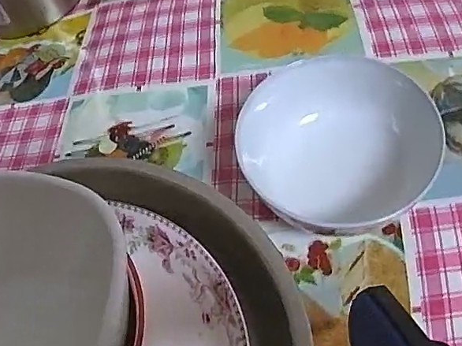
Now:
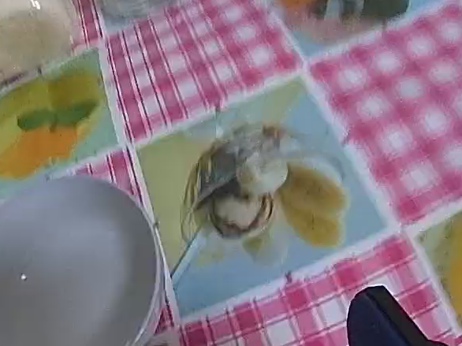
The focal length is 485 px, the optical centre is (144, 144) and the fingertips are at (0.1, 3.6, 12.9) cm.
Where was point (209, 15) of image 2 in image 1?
out of view
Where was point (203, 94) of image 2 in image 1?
[439, 40]
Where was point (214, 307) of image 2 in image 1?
[440, 200]
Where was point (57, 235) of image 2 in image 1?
[340, 100]
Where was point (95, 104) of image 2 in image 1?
[344, 18]
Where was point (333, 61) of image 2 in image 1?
out of view
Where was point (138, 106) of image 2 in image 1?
[384, 32]
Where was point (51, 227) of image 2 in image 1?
[330, 94]
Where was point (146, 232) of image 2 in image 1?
[427, 114]
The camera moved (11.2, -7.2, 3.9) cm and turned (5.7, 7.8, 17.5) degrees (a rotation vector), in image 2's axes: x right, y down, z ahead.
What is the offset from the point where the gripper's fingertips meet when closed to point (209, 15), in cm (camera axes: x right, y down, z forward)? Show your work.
Match in image 1: out of view, so can't triangulate
Depth: about 35.4 cm
Right of the camera: about 4.9 cm
Down from the camera: about -9.7 cm
Offset = (right, down, depth) - fingertips = (4.9, -9.7, 35.4) - (0.1, 3.6, 12.9) = (4.8, -13.3, 22.5) cm
Is that point where the fingertips would close? no
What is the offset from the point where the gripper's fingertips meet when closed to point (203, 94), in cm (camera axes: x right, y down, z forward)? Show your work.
Match in image 1: (439, 40)
Lens distortion: too large to triangulate
Depth: about 31.0 cm
Right of the camera = (x - centre x) * depth / focal length = (203 - 144) * 31.0 / 485 = 3.8 cm
Down from the camera = (y - centre y) * depth / focal length = (94 - 144) * 31.0 / 485 = -3.2 cm
Offset = (right, down, depth) - fingertips = (3.8, -3.2, 31.0) - (0.1, 3.6, 12.9) = (3.7, -6.8, 18.1) cm
Is that point where the fingertips would close? no
